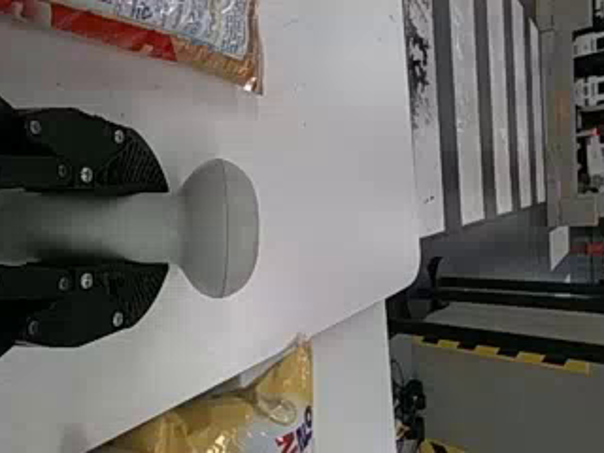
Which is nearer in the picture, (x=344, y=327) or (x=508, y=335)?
(x=344, y=327)

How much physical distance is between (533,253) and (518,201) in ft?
2.97

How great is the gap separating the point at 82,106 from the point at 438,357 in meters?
2.24

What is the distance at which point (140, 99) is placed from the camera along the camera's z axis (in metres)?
0.24

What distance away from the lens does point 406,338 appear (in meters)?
2.19

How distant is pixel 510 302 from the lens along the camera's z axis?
6.316 ft

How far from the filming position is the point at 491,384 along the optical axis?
6.522 ft

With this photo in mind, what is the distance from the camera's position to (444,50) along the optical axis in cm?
269.4

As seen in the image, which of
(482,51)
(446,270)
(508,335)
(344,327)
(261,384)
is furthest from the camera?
(482,51)

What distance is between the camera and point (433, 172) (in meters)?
2.51

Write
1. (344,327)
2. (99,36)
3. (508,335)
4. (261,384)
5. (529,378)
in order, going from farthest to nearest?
1. (529,378)
2. (508,335)
3. (344,327)
4. (261,384)
5. (99,36)

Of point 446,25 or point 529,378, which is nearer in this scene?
point 529,378

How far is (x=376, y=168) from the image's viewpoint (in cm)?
44.9

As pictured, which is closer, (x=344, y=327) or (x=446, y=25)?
(x=344, y=327)

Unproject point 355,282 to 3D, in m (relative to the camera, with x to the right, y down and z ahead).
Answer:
(0.054, 0.056, 0.415)

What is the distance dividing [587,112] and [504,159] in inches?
231.82

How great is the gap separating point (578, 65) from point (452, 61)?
6.45 m

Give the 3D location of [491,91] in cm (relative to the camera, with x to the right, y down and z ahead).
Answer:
(164.7, -117.3, 355.4)

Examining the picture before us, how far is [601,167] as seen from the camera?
7.39 meters

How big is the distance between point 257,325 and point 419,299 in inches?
81.19

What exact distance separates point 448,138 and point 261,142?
2645 mm

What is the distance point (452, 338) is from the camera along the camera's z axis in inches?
52.18

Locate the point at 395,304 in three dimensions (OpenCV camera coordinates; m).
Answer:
(0.476, 0.400, 2.096)
